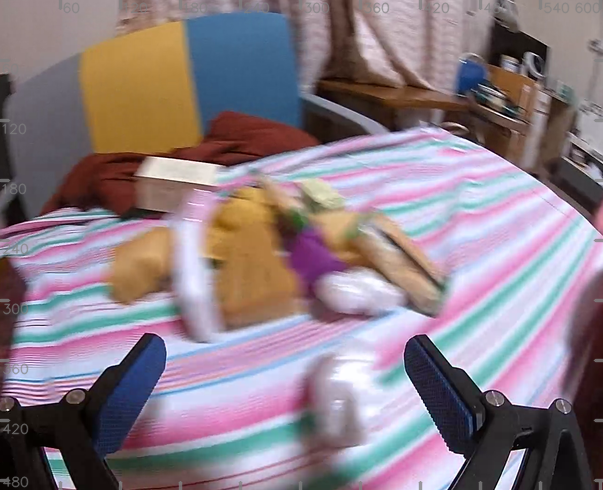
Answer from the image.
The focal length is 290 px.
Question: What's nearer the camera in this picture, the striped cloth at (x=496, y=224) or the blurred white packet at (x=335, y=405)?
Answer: The blurred white packet.

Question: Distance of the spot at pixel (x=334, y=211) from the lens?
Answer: 28.4 cm.

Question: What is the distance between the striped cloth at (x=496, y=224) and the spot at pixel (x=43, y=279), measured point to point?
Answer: 59.6 cm.

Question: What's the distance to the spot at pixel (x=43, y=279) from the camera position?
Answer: 24.2 cm.

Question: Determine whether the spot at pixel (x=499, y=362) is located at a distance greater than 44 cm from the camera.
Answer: No.

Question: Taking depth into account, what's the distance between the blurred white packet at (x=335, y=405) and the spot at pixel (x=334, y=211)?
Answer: 18.9 cm.

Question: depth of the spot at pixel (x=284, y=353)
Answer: 20.0 cm.

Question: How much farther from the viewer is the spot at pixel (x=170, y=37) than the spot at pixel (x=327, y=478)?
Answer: 56.8 cm.

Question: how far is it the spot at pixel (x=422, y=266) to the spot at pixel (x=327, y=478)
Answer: 18.0 cm.

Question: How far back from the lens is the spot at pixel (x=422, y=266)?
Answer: 23.1 cm.

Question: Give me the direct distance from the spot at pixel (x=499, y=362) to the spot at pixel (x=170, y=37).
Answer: 111.7 cm.

